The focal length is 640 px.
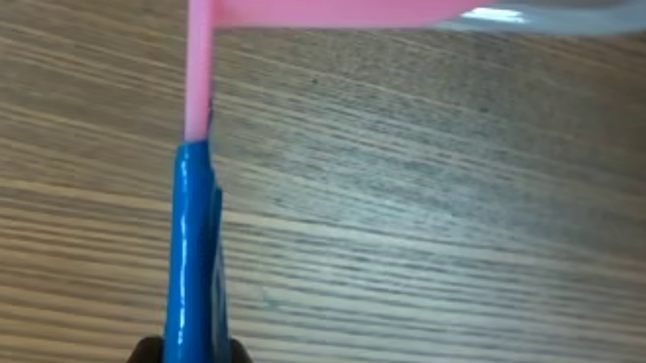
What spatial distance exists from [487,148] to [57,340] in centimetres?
17.1

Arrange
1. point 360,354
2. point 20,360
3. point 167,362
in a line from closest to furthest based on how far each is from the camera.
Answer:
point 167,362 < point 20,360 < point 360,354

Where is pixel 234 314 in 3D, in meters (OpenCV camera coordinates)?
(-0.034, 0.051, 0.246)

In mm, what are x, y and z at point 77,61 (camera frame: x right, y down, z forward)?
(-70, -34, 172)

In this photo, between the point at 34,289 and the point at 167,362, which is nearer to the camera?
the point at 167,362

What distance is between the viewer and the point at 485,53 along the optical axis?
0.20 meters

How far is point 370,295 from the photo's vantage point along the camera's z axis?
25.6 centimetres

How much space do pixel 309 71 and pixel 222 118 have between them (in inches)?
1.18

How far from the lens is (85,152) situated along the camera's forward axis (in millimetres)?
190

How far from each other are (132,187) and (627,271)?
0.20 m

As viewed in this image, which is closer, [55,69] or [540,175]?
[55,69]

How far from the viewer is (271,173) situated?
21.1 centimetres

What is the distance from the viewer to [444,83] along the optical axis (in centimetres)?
20.6

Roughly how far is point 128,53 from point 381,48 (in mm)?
75

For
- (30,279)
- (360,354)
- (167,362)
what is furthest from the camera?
(360,354)

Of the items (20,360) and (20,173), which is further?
(20,360)

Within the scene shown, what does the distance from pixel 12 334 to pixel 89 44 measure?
125mm

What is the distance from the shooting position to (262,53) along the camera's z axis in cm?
18.5

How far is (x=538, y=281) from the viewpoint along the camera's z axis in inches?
10.64

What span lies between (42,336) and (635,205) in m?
0.22

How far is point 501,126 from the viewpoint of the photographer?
0.22 m

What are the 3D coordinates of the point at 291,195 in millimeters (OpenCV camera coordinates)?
(-11, 4, 218)

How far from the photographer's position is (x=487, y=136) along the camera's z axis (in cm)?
22.2
